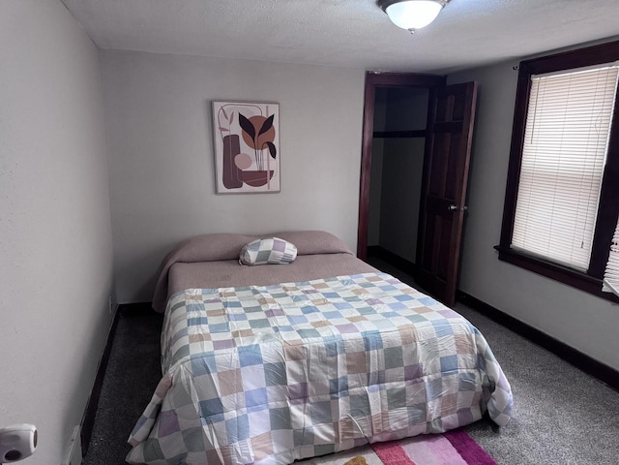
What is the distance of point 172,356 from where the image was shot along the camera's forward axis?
1.88 meters

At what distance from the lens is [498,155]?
3498mm

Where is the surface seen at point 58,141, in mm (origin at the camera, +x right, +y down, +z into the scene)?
(-1120, -403, 1835)

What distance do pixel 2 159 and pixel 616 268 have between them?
3.15 meters

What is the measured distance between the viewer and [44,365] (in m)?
1.47

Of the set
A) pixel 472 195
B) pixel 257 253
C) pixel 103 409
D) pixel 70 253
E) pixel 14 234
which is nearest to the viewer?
pixel 14 234

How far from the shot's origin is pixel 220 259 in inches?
130

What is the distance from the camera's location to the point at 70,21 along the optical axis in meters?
2.18

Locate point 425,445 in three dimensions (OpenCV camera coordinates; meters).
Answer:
(0.58, 1.06, 2.06)

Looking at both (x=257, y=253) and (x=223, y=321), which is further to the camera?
(x=257, y=253)

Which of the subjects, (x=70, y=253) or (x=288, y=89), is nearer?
(x=70, y=253)

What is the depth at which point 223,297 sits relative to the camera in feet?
8.13

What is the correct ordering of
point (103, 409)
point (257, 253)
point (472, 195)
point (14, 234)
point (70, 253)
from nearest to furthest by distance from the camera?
point (14, 234), point (70, 253), point (103, 409), point (257, 253), point (472, 195)

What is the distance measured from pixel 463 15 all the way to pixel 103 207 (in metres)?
2.61

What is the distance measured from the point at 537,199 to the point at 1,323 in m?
3.30

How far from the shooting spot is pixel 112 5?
2.11m

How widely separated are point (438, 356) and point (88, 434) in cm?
180

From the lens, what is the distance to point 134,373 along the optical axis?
264 centimetres

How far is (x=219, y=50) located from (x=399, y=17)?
65.2 inches

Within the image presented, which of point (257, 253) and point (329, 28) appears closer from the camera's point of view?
point (329, 28)

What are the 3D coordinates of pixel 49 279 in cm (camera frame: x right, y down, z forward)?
(-101, 18, 161)

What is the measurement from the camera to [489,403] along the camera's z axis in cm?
217

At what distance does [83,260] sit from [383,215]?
12.8 feet
